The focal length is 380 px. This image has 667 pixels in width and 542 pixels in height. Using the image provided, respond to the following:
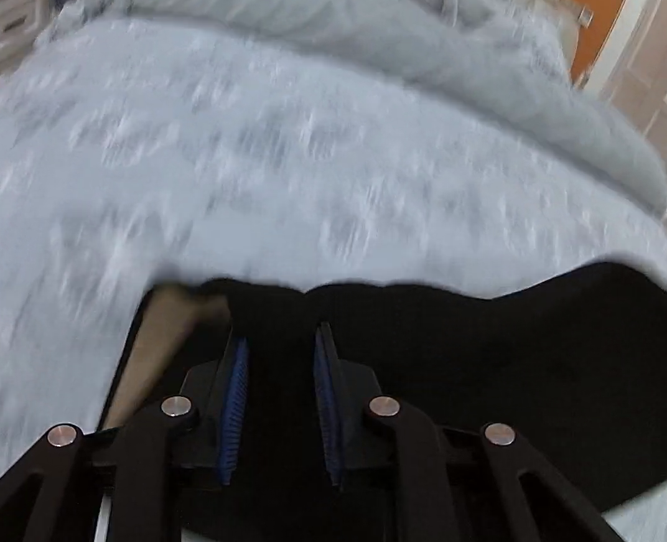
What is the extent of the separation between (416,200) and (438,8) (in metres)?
0.940

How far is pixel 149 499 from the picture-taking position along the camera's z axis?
0.170 ft

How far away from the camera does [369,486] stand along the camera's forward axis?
0.072 m

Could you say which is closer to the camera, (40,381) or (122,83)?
(40,381)

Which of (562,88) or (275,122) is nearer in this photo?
(275,122)

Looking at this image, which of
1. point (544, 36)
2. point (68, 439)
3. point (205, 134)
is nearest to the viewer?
point (68, 439)

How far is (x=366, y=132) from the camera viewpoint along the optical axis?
0.573 m

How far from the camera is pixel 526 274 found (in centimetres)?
48.6

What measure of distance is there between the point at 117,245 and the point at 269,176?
198mm

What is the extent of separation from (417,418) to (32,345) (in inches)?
11.62

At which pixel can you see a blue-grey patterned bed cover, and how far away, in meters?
(158, 172), 0.385 meters

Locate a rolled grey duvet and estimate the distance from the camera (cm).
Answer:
(345, 16), 70.6 cm

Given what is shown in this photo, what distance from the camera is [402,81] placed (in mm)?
767

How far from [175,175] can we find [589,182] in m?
0.968

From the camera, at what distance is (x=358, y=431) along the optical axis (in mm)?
80

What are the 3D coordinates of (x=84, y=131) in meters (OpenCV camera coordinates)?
(-0.312, -0.173, 0.386)

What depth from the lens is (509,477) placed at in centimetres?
6.2

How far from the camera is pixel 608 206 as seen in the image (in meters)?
0.785

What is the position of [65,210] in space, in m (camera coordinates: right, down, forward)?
(-0.266, -0.056, 0.312)
